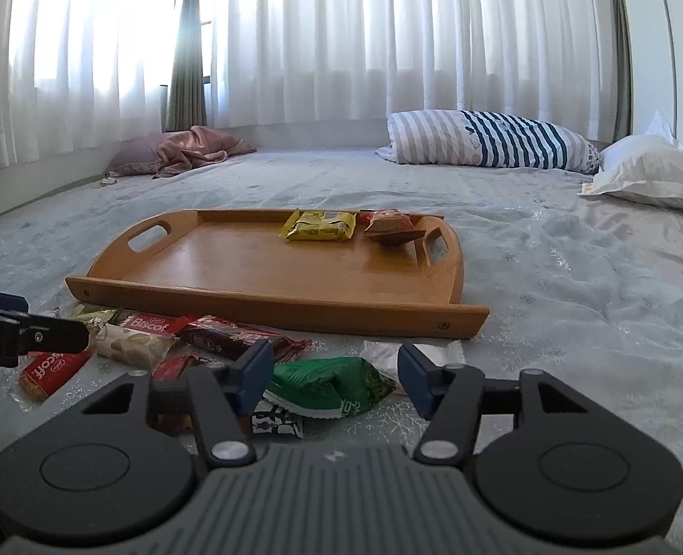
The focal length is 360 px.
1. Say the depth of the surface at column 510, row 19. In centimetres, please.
roughly 126.3 cm
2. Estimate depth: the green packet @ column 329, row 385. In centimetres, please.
roughly 16.2 cm
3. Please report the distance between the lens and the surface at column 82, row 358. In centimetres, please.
roughly 20.1 cm
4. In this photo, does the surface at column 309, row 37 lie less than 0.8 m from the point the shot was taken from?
no
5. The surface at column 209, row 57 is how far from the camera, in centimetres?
roughly 156.2 cm
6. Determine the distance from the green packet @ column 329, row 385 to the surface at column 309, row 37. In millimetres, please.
roughly 1817 mm
